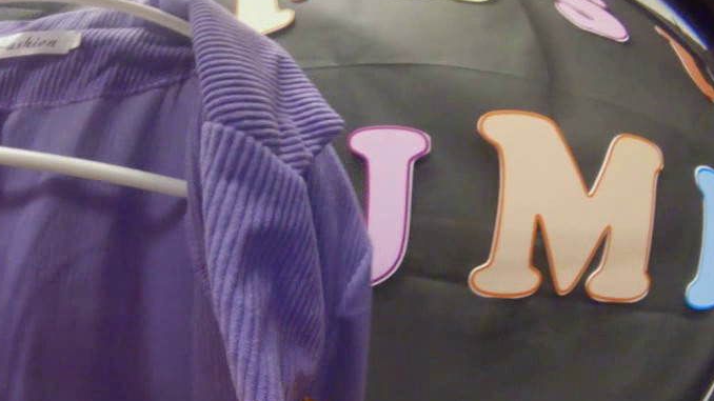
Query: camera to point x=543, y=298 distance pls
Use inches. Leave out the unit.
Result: 16.8
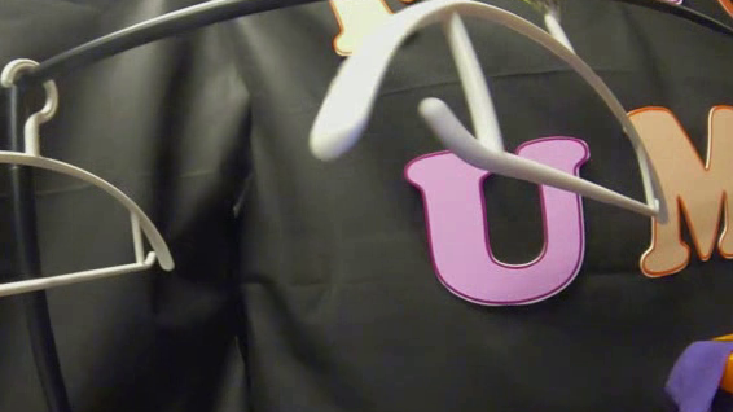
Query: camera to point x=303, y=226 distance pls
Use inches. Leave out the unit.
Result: 29.4
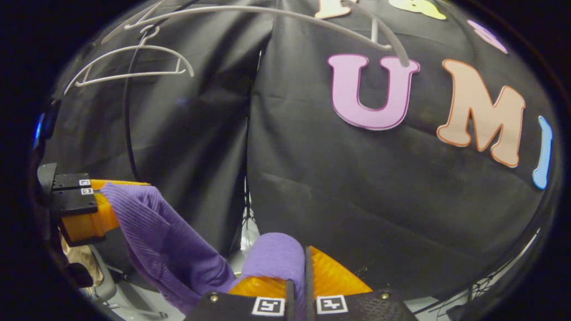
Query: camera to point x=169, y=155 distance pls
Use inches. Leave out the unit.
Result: 19.5
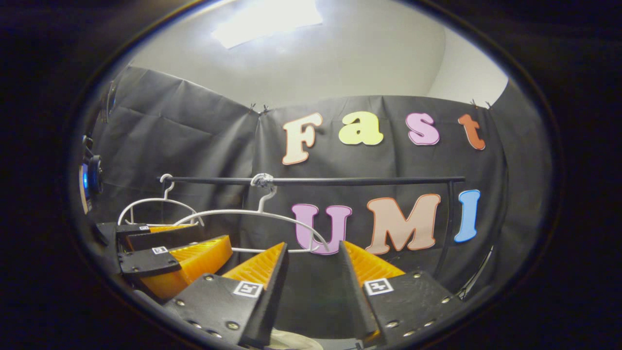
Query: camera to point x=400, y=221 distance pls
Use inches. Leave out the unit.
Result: 22.6
